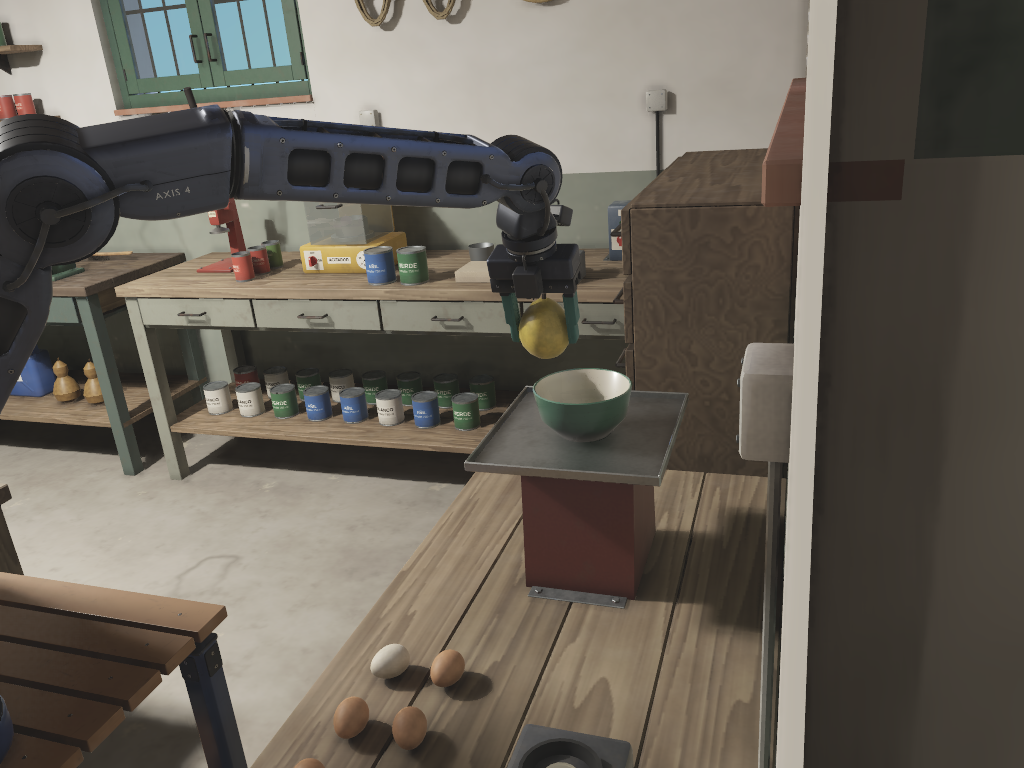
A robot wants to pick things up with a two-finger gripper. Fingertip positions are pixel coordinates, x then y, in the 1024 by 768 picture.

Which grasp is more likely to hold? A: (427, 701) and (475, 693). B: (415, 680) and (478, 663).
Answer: B

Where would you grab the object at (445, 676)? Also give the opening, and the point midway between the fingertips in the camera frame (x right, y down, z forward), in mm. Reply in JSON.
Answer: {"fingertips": [[425, 681], [472, 673]], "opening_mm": 63, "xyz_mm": [-83, 389, 1105]}

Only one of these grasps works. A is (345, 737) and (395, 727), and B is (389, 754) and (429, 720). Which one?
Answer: B

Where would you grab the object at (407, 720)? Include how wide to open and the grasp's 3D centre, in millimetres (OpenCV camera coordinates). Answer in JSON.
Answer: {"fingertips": [[386, 743], [436, 732]], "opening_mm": 62, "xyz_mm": [-121, 428, 1011]}

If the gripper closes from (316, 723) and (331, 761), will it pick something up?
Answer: No

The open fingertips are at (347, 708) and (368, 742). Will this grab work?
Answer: Yes

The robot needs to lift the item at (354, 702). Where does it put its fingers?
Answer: [[325, 727], [378, 726]]

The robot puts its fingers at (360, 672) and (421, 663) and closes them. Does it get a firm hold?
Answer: Yes

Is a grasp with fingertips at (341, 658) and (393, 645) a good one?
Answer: No

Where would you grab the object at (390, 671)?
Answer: [[366, 674], [415, 666]]

